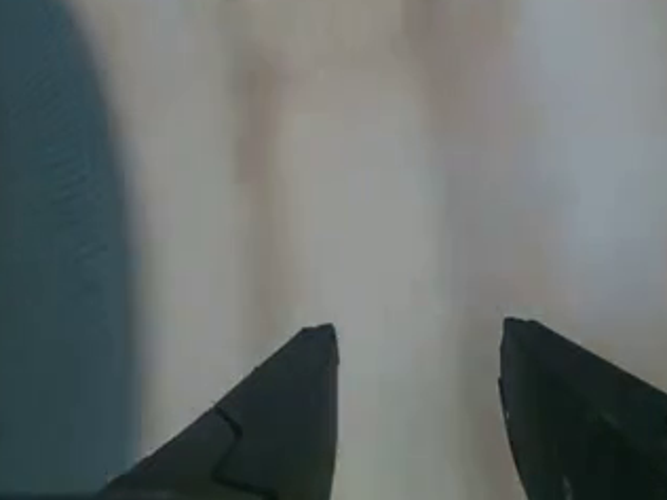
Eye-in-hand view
sensor-to-point at 313,290 distance: 152mm
depth of the point at 330,231: 152mm
depth reading for the point at 47,273: 194mm
lens-to-point at 267,300 distance: 158mm
camera range to the point at 241,184: 165mm
farther one between the point at 134,102 and the point at 423,81: the point at 134,102
distance the point at 330,231 to the point at 134,102: 73mm
